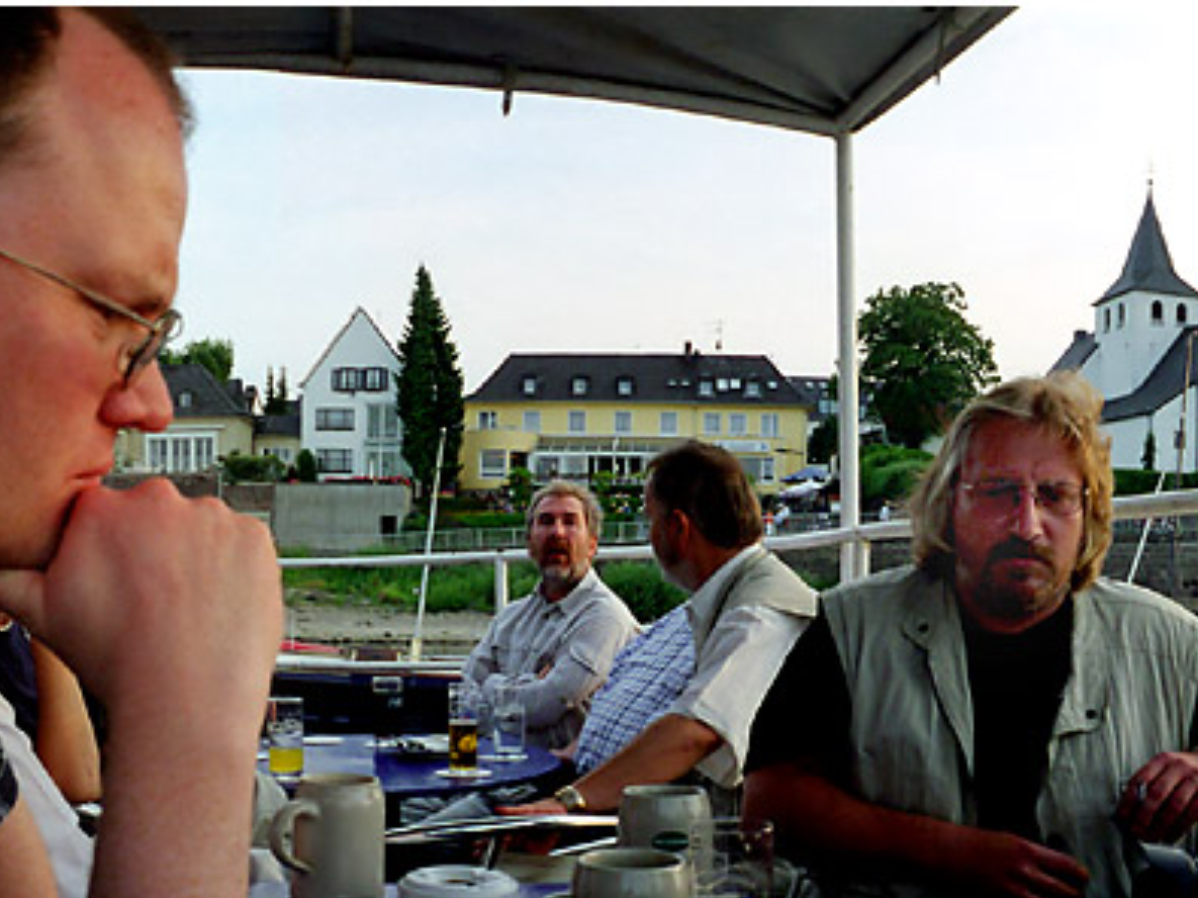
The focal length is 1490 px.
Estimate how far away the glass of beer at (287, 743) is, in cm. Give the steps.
Edge pixels: (285, 697), (285, 779)
Real span ≈ 18.0 cm
Span in the image = 779 − 697 = 82 px
Distance = focal length × real span / span in the image = 1490 × 18.0 / 82 = 327.1 cm
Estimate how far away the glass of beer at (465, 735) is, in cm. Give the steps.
Edge pixels: (464, 683), (457, 778)
Real span ≈ 21.2 cm
Span in the image = √((464 − 457)² + (778 − 683)²) = 95 px
Distance = focal length × real span / span in the image = 1490 × 21.2 / 95 = 332.5 cm
